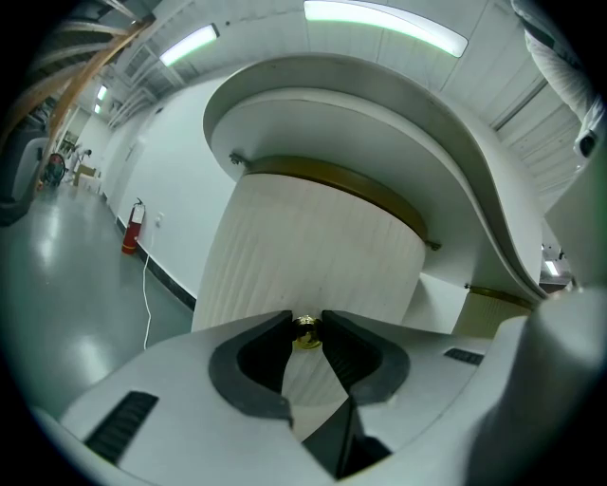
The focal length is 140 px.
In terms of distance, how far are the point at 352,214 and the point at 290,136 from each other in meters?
0.09

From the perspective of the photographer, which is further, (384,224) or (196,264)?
(196,264)

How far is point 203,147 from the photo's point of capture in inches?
31.50

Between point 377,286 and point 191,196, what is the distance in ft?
3.57

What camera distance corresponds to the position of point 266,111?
0.09 meters

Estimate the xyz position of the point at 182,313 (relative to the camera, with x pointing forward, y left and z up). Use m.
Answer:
(0.613, 0.698, -0.407)

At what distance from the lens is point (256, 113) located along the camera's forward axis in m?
0.09

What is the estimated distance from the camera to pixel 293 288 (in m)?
0.11

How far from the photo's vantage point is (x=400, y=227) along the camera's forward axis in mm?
124

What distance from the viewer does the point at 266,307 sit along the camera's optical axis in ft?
0.37

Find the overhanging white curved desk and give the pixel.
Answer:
(379, 114)

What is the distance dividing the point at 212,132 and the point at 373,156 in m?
0.18

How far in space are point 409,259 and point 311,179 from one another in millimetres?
127

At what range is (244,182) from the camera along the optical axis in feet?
0.50

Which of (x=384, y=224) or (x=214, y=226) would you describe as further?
(x=214, y=226)

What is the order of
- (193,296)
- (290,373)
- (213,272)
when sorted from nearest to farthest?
(290,373), (213,272), (193,296)

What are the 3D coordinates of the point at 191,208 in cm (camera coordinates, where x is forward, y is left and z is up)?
(75.5, 72.7, 21.4)

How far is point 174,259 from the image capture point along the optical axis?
0.74m
